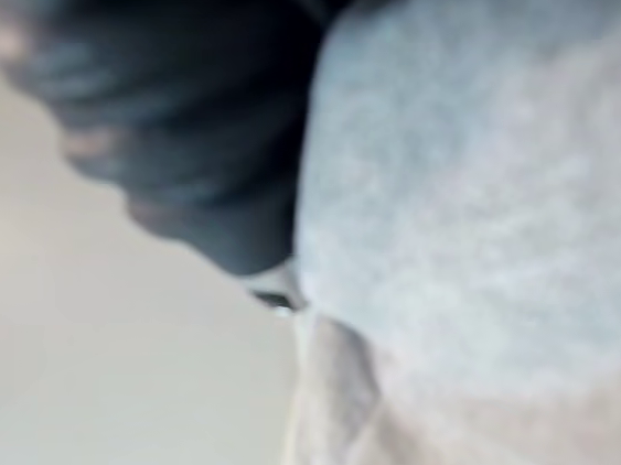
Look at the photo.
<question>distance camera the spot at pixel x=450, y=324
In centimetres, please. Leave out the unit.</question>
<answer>6</answer>
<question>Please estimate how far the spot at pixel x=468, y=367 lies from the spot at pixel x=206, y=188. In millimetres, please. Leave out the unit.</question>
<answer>60</answer>
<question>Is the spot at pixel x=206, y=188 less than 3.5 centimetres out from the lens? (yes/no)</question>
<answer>No.</answer>
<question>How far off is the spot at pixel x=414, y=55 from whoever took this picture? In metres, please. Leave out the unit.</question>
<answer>0.06</answer>
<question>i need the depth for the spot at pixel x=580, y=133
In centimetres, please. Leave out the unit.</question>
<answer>5</answer>
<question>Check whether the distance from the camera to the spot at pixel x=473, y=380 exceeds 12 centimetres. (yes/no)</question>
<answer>No.</answer>
